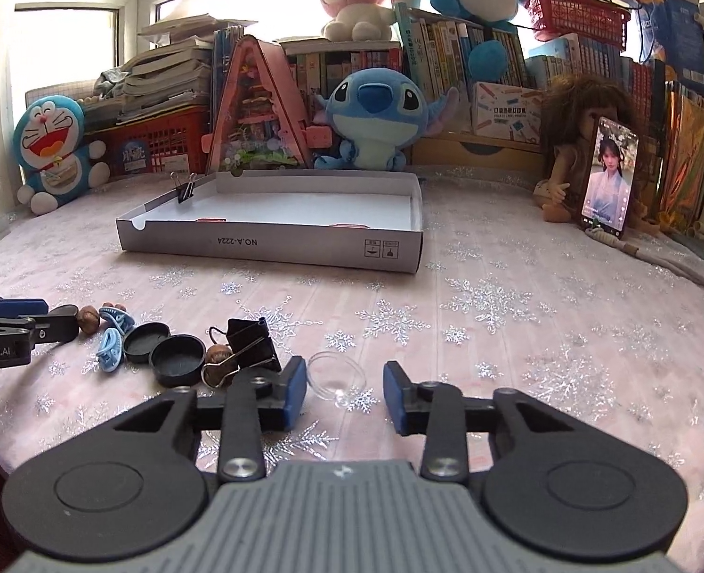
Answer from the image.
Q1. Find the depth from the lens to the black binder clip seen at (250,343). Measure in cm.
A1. around 16.8 cm

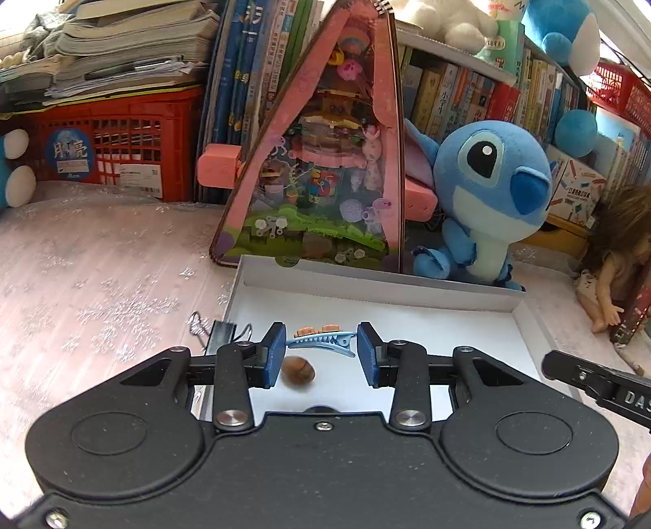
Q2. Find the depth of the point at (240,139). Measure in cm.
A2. around 30.4 cm

